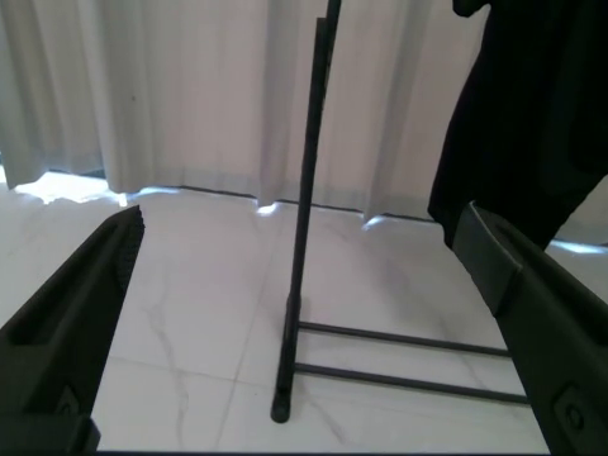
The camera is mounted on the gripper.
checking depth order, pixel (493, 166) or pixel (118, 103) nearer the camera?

Pixel (493, 166)

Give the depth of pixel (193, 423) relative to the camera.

0.82 m

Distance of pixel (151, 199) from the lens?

1.50 m

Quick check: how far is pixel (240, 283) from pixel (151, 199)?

0.55 m

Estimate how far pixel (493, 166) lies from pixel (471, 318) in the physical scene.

0.58 m

